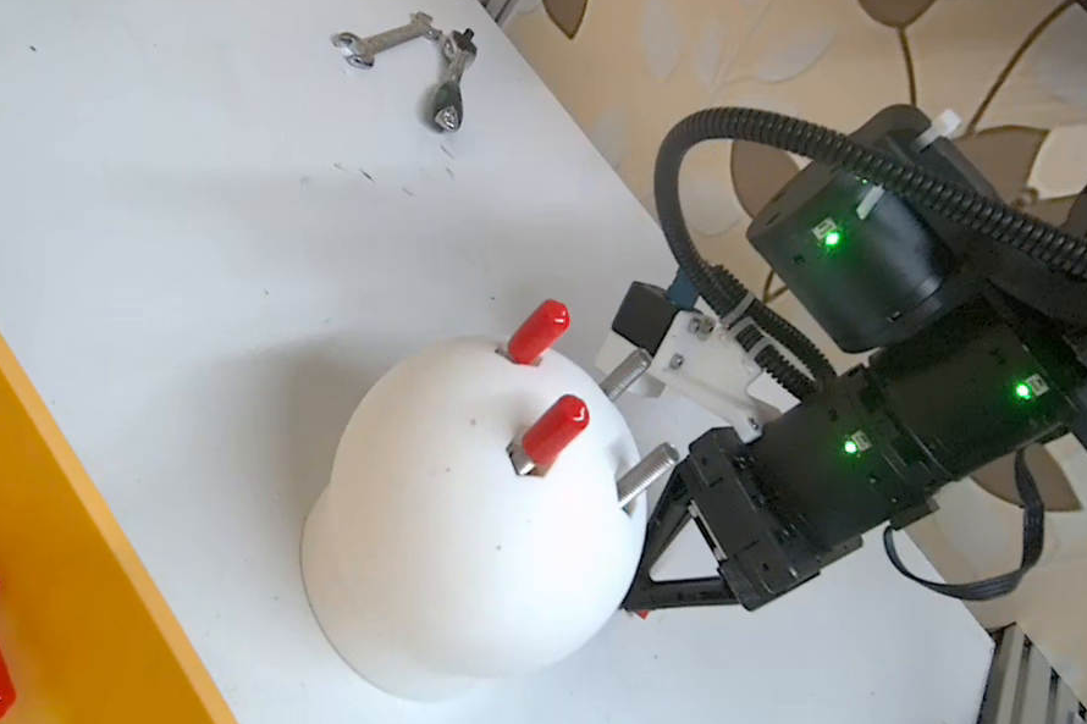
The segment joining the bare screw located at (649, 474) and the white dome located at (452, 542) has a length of 0.067 meters.
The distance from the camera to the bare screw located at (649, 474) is 0.264 meters.
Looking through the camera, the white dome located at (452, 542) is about 0.252 meters away.
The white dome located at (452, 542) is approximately 0.131 meters in width.
